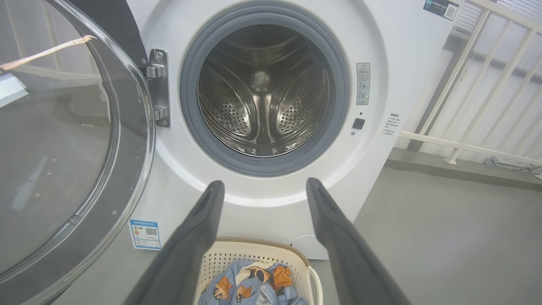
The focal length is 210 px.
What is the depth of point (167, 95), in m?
0.36
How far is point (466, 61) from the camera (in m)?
1.10
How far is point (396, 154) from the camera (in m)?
1.37
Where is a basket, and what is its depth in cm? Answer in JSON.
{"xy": [230, 249], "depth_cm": 50.2}
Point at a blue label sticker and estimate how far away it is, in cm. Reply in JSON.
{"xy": [145, 236], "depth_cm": 52.1}
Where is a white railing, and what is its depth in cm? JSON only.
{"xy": [480, 122], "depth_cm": 123.0}
